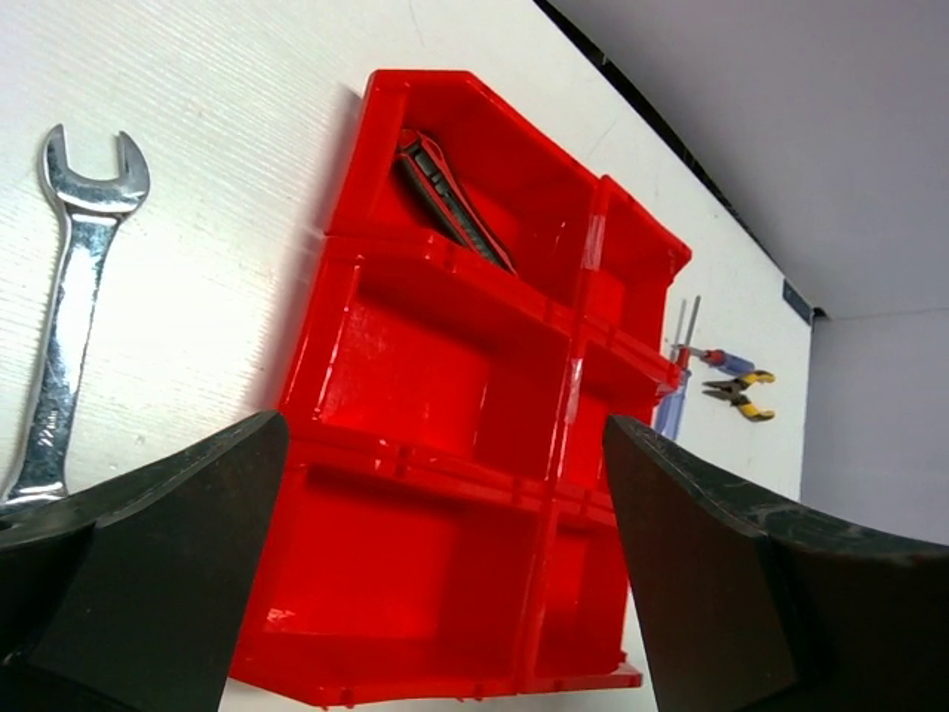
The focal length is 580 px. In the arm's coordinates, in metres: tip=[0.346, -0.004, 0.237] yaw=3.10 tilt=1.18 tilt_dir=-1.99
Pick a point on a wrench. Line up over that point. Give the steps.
Wrench: pixel (91, 206)
Spot straight below the gripper: (186, 440)
Gap right in the picture ≈ -0.055 m
Gap up in the picture ≈ 0.116 m
Picture right, in the arm's axes = (cos(yaw), sin(yaw)) = (cos(3.10), sin(3.10)) = (-0.999, 0.042)
Picture up, in the arm's axes = (-sin(yaw), cos(yaw)) = (-0.042, -0.999)
Move = gap right × picture right + gap up × picture up = -0.055 × (-0.999, 0.042) + 0.116 × (-0.042, -0.999) = (0.050, -0.118) m
Target = tip + move = (0.346, -0.004) + (0.050, -0.118) = (0.396, -0.122) m
Distance to move = √(0.050² + (-0.118)²) = 0.128 m
Lined up to begin with (within 0.02 m)? 0.128 ≥ 0.02, so no
